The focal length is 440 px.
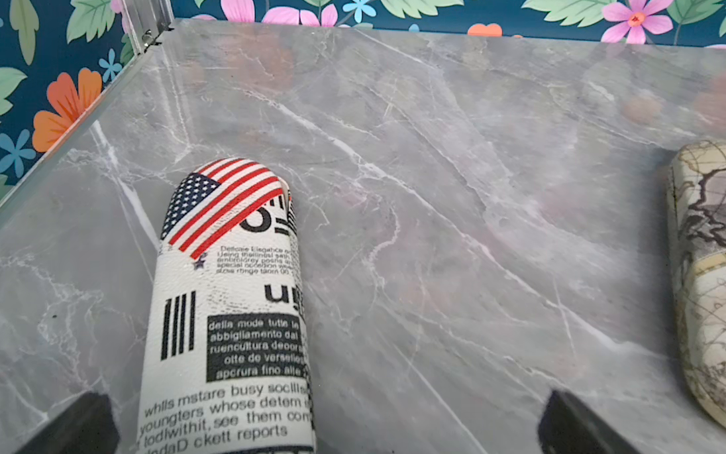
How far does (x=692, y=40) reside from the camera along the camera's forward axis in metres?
0.399

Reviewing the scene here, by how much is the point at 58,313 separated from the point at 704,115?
43.1 cm

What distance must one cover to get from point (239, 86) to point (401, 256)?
208 mm

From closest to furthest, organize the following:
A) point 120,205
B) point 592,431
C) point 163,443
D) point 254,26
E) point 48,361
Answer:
point 592,431, point 163,443, point 48,361, point 120,205, point 254,26

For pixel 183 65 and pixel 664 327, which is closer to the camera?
pixel 664 327

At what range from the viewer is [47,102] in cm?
33.9

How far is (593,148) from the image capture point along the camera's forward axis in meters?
0.304

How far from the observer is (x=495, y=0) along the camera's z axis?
39.0cm

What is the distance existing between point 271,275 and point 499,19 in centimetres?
33.5

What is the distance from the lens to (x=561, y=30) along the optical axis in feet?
1.326

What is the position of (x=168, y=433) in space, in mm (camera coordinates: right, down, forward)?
(-65, 63, 153)

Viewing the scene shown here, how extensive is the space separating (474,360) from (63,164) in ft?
0.954

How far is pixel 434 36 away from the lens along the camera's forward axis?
0.413 metres

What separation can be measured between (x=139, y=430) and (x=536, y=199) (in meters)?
0.225

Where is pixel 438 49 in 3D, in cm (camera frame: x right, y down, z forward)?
(6.8, -15.4, 39.6)

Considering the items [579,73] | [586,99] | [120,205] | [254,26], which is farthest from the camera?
[254,26]

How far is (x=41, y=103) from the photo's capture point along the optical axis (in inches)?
13.13

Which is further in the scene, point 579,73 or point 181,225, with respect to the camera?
point 579,73

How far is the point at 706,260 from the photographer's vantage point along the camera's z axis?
0.669ft

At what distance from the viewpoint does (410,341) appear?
8.33 inches

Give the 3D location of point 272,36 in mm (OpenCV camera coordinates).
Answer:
(-90, -175, 411)

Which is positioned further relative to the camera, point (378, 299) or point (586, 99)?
point (586, 99)

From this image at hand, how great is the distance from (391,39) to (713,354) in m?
0.326
